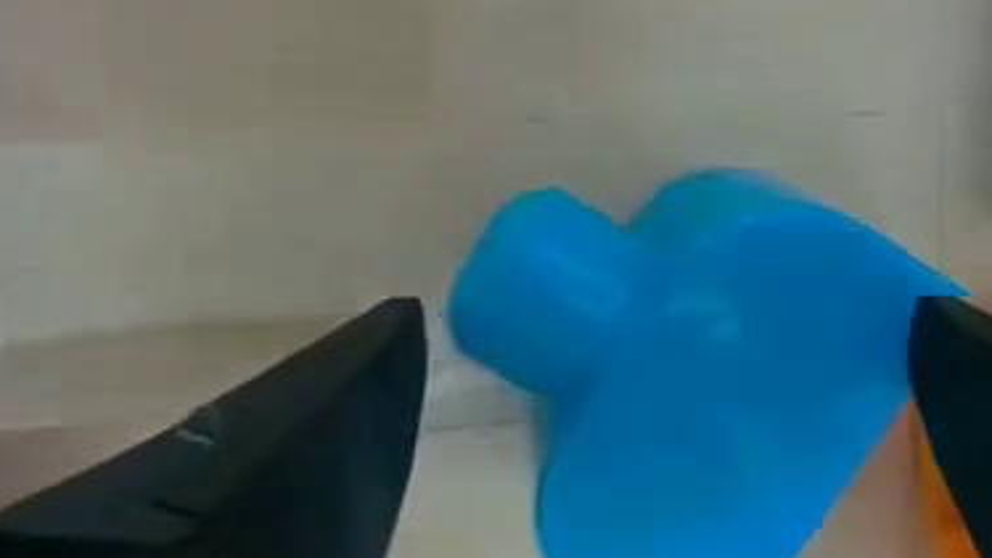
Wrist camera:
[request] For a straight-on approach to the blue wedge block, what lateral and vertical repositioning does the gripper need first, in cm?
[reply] 0.0 centimetres left and 0.7 centimetres down.
